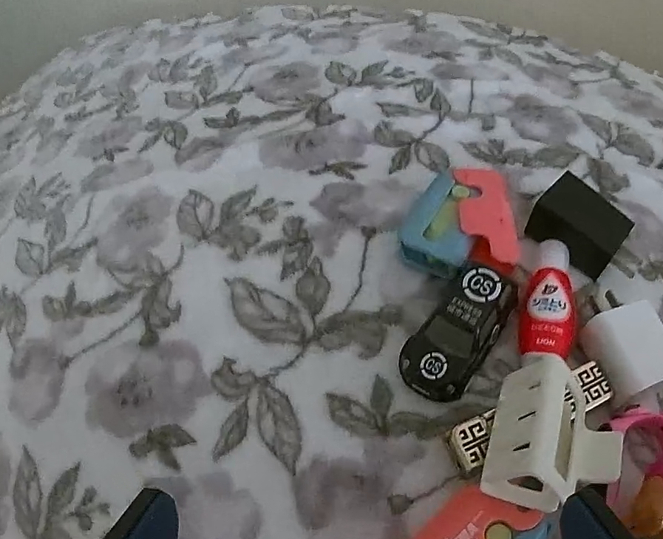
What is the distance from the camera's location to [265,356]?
21.0cm

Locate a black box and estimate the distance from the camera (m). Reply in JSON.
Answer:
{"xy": [579, 222], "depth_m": 0.208}

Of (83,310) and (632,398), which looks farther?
(83,310)

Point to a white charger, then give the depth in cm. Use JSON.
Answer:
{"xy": [635, 347], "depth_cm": 16.5}

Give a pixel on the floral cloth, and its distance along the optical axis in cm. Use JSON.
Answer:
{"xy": [110, 299], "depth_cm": 24.6}

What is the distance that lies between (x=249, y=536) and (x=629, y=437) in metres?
0.176

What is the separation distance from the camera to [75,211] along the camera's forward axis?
0.999ft

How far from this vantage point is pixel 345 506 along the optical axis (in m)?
0.164

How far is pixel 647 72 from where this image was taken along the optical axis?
1.170 ft

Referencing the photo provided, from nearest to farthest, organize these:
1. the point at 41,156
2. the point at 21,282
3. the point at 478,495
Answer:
the point at 478,495 → the point at 21,282 → the point at 41,156

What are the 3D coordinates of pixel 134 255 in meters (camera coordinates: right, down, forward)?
(-0.121, -0.013, 0.264)

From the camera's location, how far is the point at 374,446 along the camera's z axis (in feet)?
0.585

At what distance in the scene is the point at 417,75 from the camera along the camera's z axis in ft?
1.154

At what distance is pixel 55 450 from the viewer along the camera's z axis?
0.193 m

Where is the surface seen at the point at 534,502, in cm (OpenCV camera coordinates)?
(7.3, 8.1, 13.5)

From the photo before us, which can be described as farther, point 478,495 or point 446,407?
point 446,407

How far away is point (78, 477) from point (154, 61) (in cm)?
43.8

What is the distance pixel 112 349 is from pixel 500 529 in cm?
20.9

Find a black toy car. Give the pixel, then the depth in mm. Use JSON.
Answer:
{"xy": [454, 336], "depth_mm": 183}

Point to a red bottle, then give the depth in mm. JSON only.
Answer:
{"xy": [548, 314], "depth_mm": 187}

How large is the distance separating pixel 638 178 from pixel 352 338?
0.748ft

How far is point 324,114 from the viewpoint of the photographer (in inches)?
12.86
